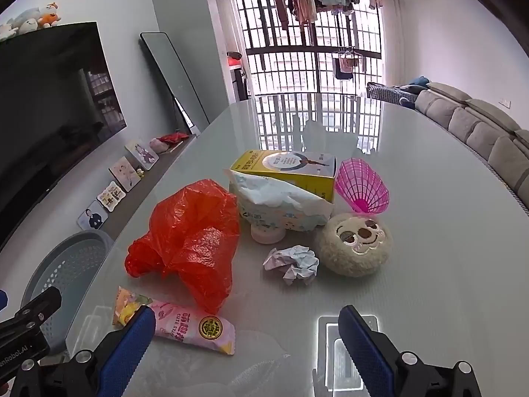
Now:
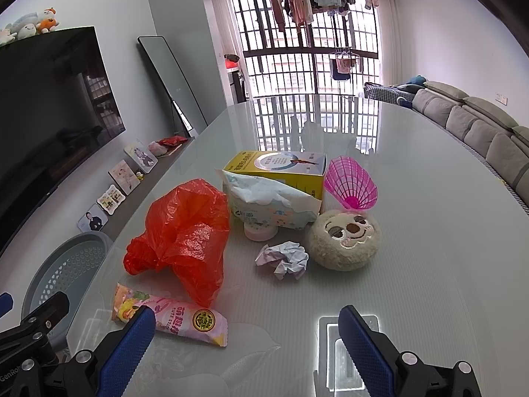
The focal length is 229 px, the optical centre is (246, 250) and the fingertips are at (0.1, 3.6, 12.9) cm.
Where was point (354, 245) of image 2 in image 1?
[366, 250]
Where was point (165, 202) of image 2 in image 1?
[172, 204]
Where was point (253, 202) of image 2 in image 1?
[262, 204]
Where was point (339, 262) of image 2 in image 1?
[351, 268]
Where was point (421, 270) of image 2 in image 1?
[429, 276]
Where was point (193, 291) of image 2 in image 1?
[200, 298]
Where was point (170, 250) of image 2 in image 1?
[177, 256]
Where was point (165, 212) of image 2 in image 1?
[171, 214]
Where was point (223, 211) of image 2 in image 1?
[234, 215]
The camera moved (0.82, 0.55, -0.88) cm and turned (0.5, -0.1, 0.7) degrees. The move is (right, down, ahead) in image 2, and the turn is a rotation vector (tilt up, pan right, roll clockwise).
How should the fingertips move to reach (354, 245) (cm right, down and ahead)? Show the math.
Same point in image 1: (366, 250)
Lens distortion: too large to triangulate
Depth: about 18.6 cm
Right of the camera: about 9.5 cm
Down from the camera: about -0.5 cm
From the fingertips = (right, down, depth) - fingertips = (9.5, -0.5, 18.6) - (0.1, 3.6, 12.9) = (9.4, -4.1, 5.7) cm
Is that point where the fingertips would close? no
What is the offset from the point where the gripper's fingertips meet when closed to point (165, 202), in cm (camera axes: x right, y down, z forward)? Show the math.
Same point in image 1: (172, 204)
Lens distortion: small
With the camera's turn undone = (172, 204) rotated by (-0.5, 0.1, -0.7) degrees = (172, 207)
Parallax in x = 172 - 165 = 7 px, too small to triangulate
Depth: about 15.3 cm
Right of the camera: about -5.8 cm
Down from the camera: about -3.4 cm
From the fingertips = (right, down, depth) - fingertips = (-5.8, -3.4, 15.3) - (0.1, 3.6, 12.9) = (-5.9, -7.0, 2.4) cm
Is that point where the fingertips would close? no
